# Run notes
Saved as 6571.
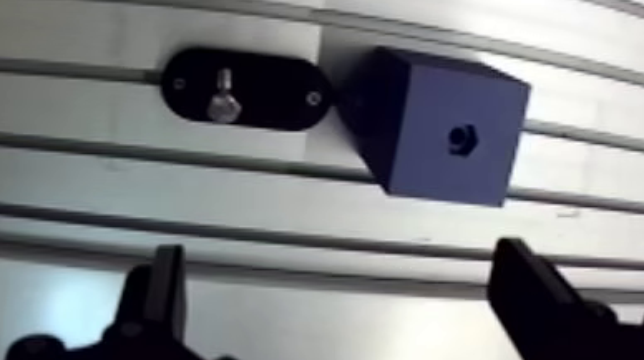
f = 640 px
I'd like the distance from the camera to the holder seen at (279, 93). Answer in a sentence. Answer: The distance from the camera to the holder seen at (279, 93) is 38.5 centimeters.
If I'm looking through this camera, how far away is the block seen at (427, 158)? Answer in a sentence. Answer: The block seen at (427, 158) has a depth from the camera of 35.1 centimeters.
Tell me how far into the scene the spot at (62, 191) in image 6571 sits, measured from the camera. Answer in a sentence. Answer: The spot at (62, 191) in image 6571 sits 39.5 centimeters from the camera.
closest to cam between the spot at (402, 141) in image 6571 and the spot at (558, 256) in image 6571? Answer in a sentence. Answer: Between the spot at (402, 141) in image 6571 and the spot at (558, 256) in image 6571, the lens is nearest to the spot at (402, 141) in image 6571.
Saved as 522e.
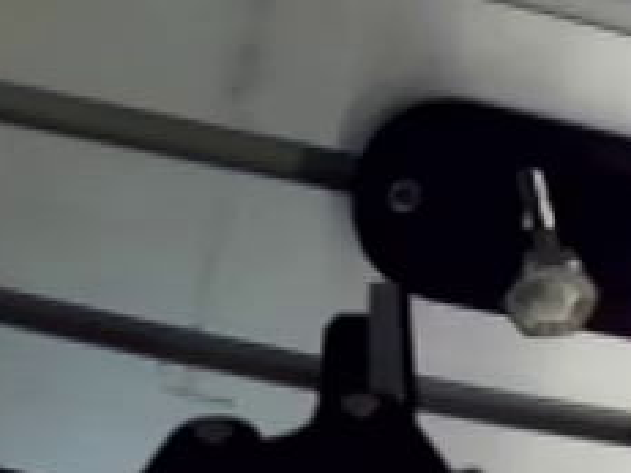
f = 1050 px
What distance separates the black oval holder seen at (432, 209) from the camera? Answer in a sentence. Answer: The range from the camera to the black oval holder seen at (432, 209) is 22.9 centimeters.
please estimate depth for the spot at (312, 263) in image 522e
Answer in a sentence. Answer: From where the picture was taken, the spot at (312, 263) in image 522e is about 24.5 centimeters away.
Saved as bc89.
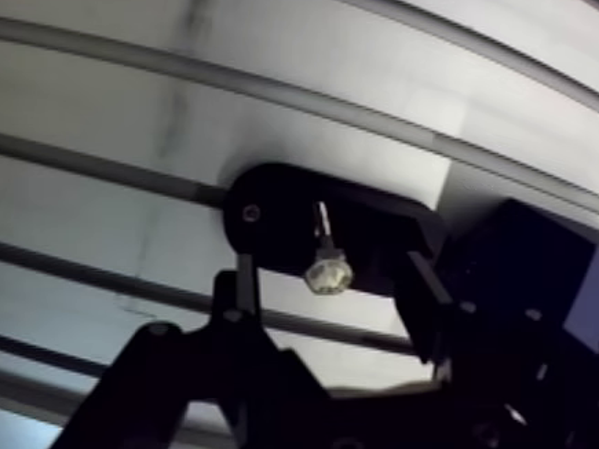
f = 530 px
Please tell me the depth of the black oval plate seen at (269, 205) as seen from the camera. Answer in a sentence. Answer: The z-distance from the camera to the black oval plate seen at (269, 205) is 21.6 centimeters.
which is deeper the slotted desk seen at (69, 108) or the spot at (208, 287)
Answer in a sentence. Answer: Seen from the camera, of the slotted desk seen at (69, 108) and the spot at (208, 287) the further one is the spot at (208, 287).
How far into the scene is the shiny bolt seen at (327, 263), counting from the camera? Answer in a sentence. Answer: The shiny bolt seen at (327, 263) has a depth from the camera of 18.3 centimeters.
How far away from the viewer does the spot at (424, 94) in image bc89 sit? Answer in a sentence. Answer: Measured from the camera, the spot at (424, 94) in image bc89 is 22.4 centimeters away.
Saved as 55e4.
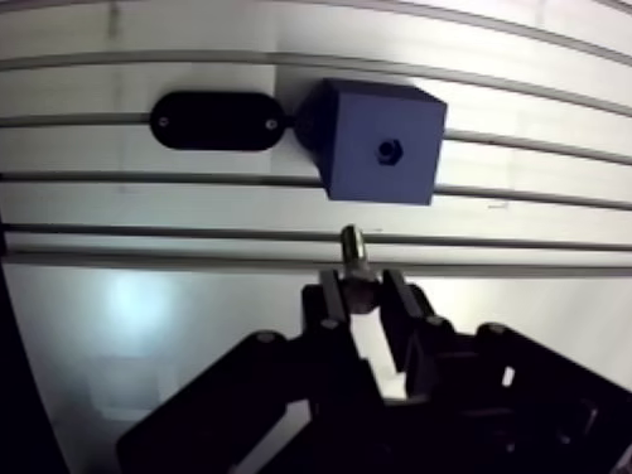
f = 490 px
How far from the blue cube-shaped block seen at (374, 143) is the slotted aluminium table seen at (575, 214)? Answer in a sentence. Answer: The actual distance between the slotted aluminium table seen at (575, 214) and the blue cube-shaped block seen at (374, 143) is close to 26.3 centimeters.
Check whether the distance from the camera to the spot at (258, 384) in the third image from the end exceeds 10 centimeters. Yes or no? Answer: Yes
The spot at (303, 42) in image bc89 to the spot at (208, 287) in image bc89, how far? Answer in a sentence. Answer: As the crow flies, the spot at (303, 42) in image bc89 to the spot at (208, 287) in image bc89 is 11.5 centimeters.
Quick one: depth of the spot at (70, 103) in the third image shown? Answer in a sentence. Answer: Looking through the camera, the spot at (70, 103) in the third image shown is about 20.1 centimeters away.
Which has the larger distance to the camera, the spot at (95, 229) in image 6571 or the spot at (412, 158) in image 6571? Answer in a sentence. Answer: Between the spot at (95, 229) in image 6571 and the spot at (412, 158) in image 6571, the object deeper in the scene is the spot at (95, 229) in image 6571.
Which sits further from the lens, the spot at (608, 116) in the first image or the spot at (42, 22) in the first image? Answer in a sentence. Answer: Measured from the camera, the farther of the spot at (42, 22) in the first image and the spot at (608, 116) in the first image is the spot at (608, 116) in the first image.
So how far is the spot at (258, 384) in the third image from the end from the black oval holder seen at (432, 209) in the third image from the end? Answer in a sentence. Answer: The spot at (258, 384) in the third image from the end and the black oval holder seen at (432, 209) in the third image from the end sit about 6.3 centimeters from each other.
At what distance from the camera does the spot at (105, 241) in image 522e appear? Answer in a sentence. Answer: From the look of it, the spot at (105, 241) in image 522e is 24.5 centimeters from the camera.
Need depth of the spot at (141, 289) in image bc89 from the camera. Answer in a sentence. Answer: The distance from the camera to the spot at (141, 289) in image bc89 comes out to 23.4 centimeters.
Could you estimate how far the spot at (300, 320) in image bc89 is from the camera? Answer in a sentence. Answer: The distance between the lens and the spot at (300, 320) in image bc89 is 25.1 centimeters.
